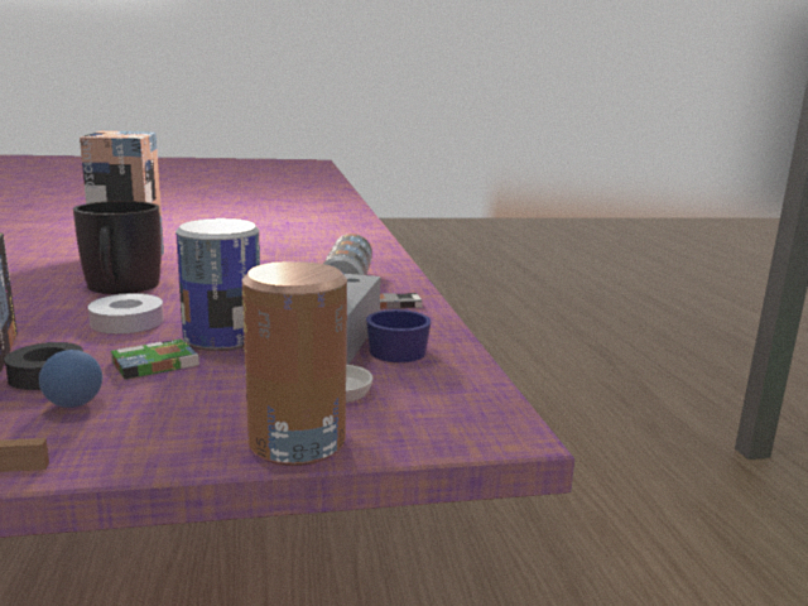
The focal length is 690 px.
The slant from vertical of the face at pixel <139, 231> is 1 degree.
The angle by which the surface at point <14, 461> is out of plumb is 0 degrees.
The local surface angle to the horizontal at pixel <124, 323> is 90 degrees.
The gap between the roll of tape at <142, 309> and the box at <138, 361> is 7 cm.
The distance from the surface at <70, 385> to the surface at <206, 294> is 15 cm.
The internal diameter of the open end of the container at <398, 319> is 5 cm.
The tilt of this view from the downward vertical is 73 degrees.
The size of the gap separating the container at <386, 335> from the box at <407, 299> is 10 cm.
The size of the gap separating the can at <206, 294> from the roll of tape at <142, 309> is 4 cm.
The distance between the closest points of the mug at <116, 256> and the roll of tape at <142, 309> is 4 cm.
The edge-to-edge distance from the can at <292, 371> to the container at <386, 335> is 13 cm.
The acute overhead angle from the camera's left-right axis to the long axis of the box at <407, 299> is 11 degrees.
